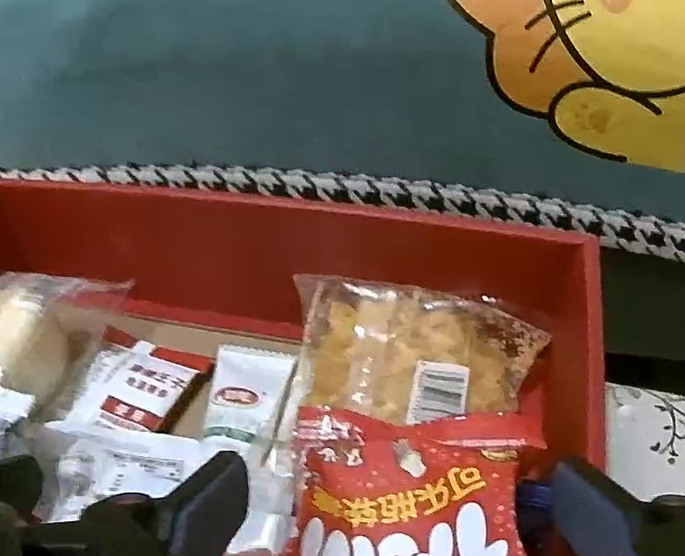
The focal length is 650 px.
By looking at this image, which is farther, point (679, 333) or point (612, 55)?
point (679, 333)

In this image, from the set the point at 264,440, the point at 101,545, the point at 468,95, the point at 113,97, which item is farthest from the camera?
the point at 113,97

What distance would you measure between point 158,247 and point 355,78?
0.126 meters

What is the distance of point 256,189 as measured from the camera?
0.355 m

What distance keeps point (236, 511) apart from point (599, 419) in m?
0.100

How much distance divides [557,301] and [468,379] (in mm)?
52

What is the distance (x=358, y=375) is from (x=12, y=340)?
0.442 ft

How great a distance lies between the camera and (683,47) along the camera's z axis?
264 millimetres

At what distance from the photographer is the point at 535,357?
0.250 m

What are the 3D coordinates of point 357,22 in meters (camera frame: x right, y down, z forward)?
(0.005, -0.124, 0.299)

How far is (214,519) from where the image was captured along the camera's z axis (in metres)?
0.117

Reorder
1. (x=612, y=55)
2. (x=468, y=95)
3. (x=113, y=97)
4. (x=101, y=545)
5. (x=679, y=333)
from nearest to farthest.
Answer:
(x=101, y=545)
(x=612, y=55)
(x=468, y=95)
(x=113, y=97)
(x=679, y=333)

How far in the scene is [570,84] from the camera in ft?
0.944

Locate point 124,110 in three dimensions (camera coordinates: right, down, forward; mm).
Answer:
(-122, -93, 341)

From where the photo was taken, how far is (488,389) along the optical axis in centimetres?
21.5

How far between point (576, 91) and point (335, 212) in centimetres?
14.0

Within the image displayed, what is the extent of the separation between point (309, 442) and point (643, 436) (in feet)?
0.468

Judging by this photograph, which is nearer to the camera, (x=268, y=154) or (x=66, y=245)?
(x=66, y=245)

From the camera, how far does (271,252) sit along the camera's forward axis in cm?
25.7

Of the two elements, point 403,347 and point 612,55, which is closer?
point 403,347

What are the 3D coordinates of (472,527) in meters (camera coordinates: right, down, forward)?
(0.030, 0.058, 0.142)

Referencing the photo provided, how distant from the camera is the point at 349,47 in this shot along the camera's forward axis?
30.4 cm

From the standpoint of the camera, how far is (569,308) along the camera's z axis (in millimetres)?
219
